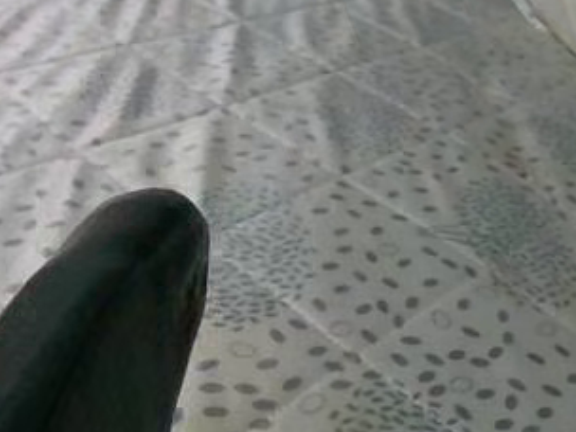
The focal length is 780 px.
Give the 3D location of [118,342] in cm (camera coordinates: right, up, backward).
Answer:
(-1.5, -1.2, -7.6)

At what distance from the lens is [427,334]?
1.112 ft

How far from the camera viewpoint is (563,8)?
639 mm

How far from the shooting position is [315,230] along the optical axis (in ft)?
1.29

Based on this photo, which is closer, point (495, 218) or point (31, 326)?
point (31, 326)

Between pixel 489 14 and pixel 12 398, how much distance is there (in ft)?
2.21

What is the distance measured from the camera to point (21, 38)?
0.53 m

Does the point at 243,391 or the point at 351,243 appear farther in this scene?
the point at 351,243

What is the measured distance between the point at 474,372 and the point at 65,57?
0.34 metres

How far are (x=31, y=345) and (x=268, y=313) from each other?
0.28 m

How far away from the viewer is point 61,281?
0.258ft

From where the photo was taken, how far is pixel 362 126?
48.5cm

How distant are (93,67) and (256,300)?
235 mm

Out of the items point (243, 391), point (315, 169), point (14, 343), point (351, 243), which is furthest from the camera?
point (315, 169)

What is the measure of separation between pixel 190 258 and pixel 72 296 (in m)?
0.02

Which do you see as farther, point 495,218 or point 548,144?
point 548,144

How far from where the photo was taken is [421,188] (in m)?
0.43

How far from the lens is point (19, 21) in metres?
0.55

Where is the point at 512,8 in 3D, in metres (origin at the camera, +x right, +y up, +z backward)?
(0.209, 0.194, -0.694)

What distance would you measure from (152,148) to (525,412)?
0.25 metres

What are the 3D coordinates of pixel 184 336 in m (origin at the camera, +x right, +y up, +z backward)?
(-0.012, -0.015, -0.098)

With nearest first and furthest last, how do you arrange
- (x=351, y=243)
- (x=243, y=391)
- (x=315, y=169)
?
(x=243, y=391) → (x=351, y=243) → (x=315, y=169)

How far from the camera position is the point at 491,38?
632 millimetres
